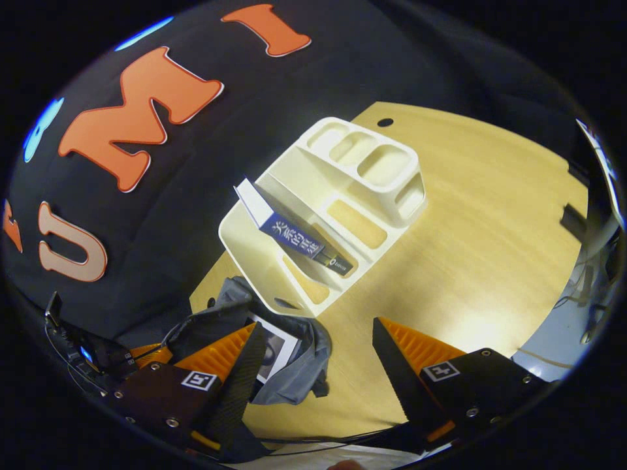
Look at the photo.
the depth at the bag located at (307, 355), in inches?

12.5 in from the camera.

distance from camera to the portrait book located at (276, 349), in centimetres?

Approximately 36.4 cm.

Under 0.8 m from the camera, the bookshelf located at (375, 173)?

Yep

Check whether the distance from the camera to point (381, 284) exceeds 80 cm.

Nope

